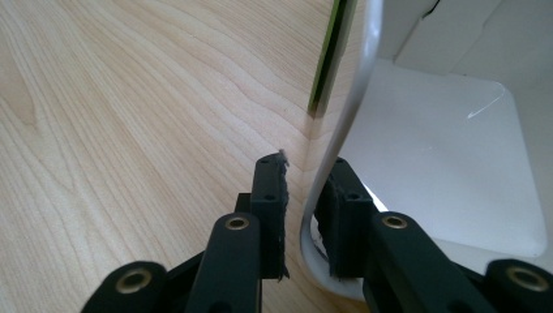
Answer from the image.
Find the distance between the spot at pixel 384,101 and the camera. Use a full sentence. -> Measured from the camera, the spot at pixel 384,101 is 0.187 metres away.
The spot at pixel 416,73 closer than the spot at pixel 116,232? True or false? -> false
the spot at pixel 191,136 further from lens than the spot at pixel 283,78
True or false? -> false
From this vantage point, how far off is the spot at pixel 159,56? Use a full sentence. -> Relative to the camera, the spot at pixel 159,56 sits at a depth of 0.192 metres.
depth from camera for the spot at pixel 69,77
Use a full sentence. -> The spot at pixel 69,77 sits 0.177 metres from the camera.
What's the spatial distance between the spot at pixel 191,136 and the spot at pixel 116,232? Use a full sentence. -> Between the spot at pixel 191,136 and the spot at pixel 116,232, the distance is 0.062 metres.
